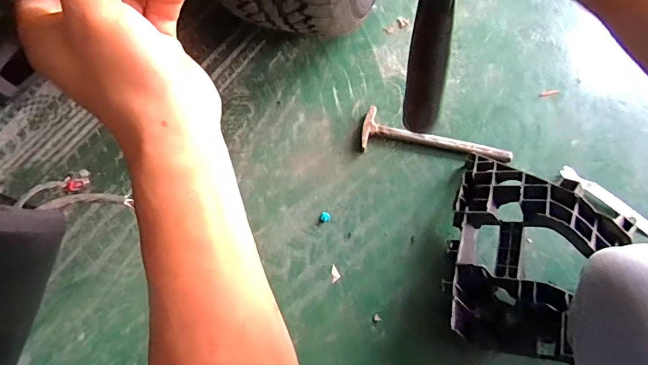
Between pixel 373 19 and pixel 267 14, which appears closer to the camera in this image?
pixel 267 14

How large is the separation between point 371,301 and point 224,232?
57.2 cm

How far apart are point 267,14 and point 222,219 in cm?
59.0

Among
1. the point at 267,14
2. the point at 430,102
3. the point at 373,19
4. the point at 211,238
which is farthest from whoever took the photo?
the point at 373,19

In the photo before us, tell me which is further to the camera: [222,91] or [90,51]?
[222,91]

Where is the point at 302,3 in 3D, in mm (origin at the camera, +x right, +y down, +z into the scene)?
(-34, -289, 672)

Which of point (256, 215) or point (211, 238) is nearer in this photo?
point (211, 238)

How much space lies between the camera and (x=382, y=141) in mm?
883

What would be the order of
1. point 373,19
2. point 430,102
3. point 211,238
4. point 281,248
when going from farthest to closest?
point 373,19 → point 281,248 → point 211,238 → point 430,102

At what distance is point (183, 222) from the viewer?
22.8 centimetres

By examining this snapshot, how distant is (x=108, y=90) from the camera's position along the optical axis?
205mm

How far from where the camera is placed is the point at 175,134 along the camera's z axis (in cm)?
21.7

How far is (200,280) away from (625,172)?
0.854 m

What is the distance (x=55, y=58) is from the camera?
209 millimetres

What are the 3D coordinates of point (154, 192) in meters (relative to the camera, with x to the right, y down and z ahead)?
(-0.087, 0.005, 0.220)

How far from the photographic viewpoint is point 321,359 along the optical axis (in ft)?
2.435

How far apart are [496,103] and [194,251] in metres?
0.835

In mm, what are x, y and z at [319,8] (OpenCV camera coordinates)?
(-7, -284, 678)

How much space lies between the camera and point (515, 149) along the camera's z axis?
862 mm

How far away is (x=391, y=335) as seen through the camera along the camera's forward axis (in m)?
0.743

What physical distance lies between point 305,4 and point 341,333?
1.836ft

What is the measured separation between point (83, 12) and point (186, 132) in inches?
2.79

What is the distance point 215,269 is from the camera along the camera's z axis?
9.51 inches
